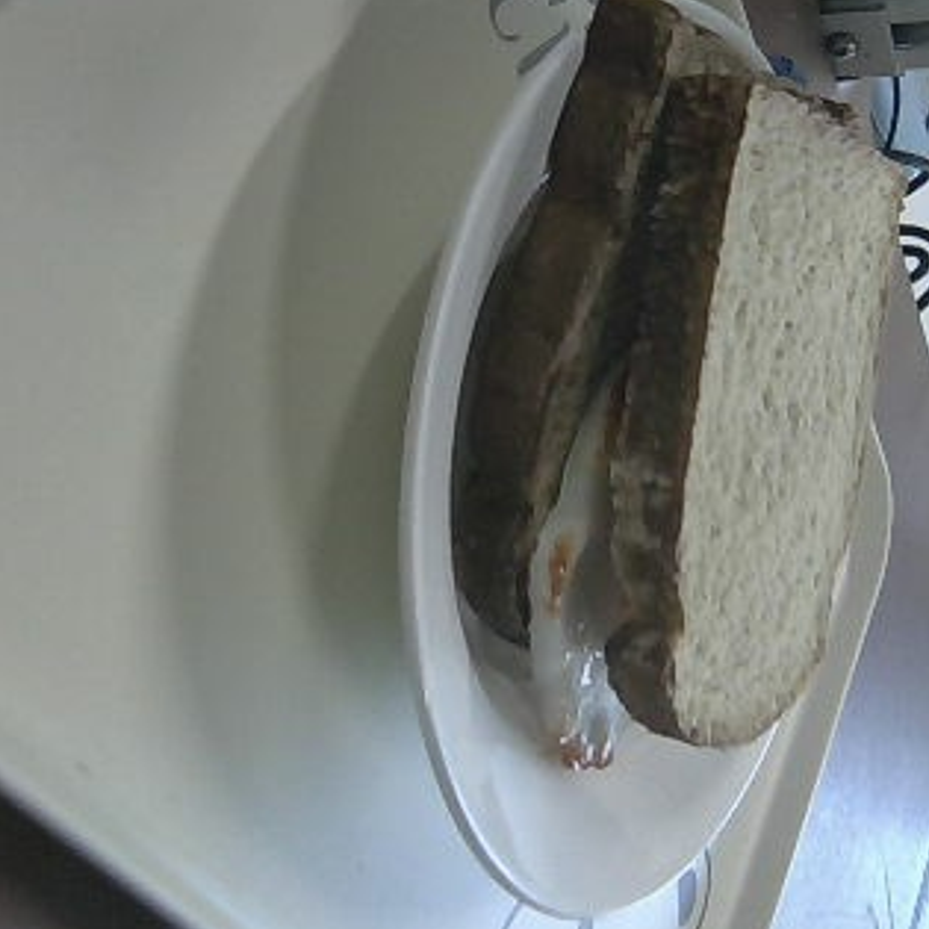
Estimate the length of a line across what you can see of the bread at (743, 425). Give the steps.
True size ≈ 13.4 cm
Edges: (698, 740), (792, 92)
Apparent size = √((792 − 698)² + (740 − 92)²) = 655 px
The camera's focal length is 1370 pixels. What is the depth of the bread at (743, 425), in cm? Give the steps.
Depth = focal length × true size / apparent size = 1370 × 13.4 / 655 = 28.0 cm
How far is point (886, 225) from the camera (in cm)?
34.5
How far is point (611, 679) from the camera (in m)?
0.282
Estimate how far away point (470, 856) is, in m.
0.306
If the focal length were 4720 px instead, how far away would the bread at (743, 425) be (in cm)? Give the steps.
Depth = focal length × true size / apparent size = 4720 × 13.4 / 655 = 96.6 cm
